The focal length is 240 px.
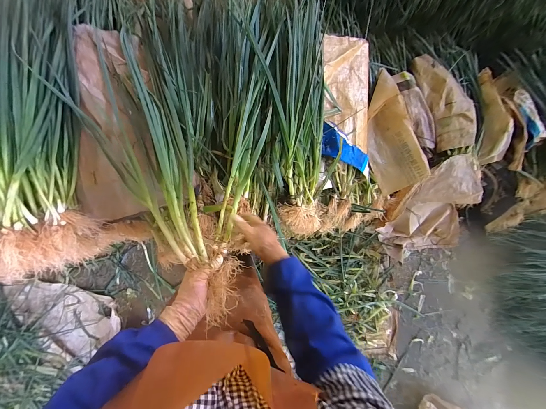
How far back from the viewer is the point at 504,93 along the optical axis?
1.161 m

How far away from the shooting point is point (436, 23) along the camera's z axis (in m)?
1.156

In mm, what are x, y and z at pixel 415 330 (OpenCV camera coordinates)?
(893, 790, 1496)

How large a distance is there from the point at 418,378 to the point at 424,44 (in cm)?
188.8

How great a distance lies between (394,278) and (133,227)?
1.304m

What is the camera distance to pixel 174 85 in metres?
0.663

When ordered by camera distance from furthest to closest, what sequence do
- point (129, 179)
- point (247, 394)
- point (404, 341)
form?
point (404, 341)
point (129, 179)
point (247, 394)

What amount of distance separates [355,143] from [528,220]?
1.149 meters

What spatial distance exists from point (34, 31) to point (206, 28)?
0.445m

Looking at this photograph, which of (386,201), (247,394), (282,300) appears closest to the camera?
(247,394)

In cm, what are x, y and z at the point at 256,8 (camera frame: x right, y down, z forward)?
(-5.1, -61.8, 75.3)

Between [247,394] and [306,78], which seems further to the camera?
[306,78]

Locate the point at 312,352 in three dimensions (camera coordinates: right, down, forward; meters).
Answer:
(0.064, 0.238, 0.384)

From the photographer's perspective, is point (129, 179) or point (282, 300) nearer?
point (282, 300)

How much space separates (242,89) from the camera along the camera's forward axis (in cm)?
66.4

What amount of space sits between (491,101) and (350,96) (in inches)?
29.66

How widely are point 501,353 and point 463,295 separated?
0.557 m

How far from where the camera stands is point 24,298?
3.883 feet

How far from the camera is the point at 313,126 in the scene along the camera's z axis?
0.692m

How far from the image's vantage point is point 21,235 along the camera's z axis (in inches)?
23.91

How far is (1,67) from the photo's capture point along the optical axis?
610 mm

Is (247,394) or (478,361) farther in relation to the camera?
(478,361)

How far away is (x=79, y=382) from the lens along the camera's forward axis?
12.29 inches
